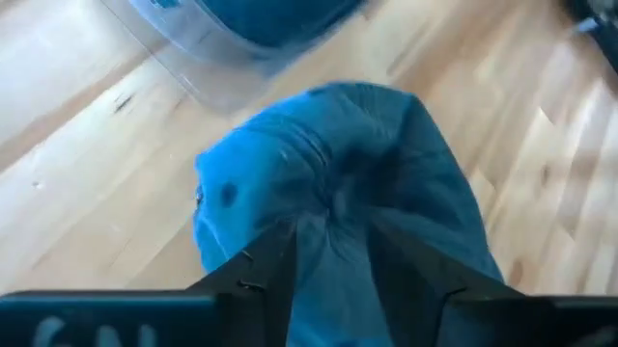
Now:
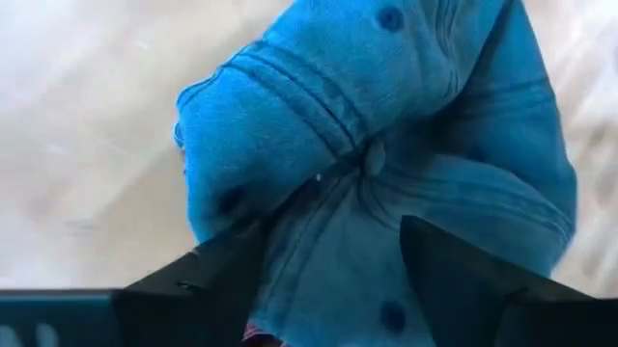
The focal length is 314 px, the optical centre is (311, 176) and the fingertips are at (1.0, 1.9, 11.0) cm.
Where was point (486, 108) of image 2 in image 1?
[412, 169]
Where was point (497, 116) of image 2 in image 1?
[419, 174]
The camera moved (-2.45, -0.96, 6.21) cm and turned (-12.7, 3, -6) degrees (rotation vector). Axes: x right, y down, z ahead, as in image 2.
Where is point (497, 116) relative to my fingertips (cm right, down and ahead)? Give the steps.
In image 1: (419, 174)
Lens distortion: small
Corrected for the turn = (419, 174) rotated by (12.7, -3, 6) degrees = (406, 115)
Shift in x = 406 - 497 = -91 px
Pixels from centre = 406 - 311 = 95 px
Depth = (focal length × move right - pixels from centre × move ahead) / shift = (314 × (-2.45) - 95 × 6.21) / (-91) = (-769.3 - 589.95) / (-91) = -1359.25 / (-91) = 14.9 cm
Right of the camera ≈ 9.0 cm
Down from the camera ≈ -2.9 cm
Offset = (right, down, depth) - fingertips = (9.0, -2.9, 14.9) - (1.0, 1.9, 11.0) = (8.0, -4.8, 3.9) cm
Between the fingers? no
